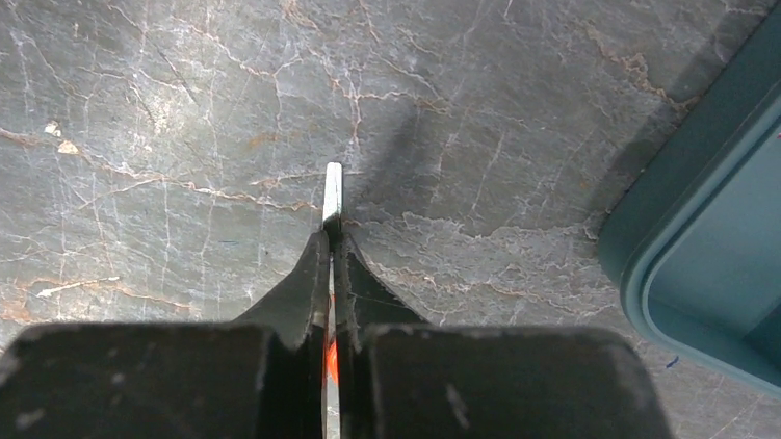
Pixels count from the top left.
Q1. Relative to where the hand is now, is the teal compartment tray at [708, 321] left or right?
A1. right

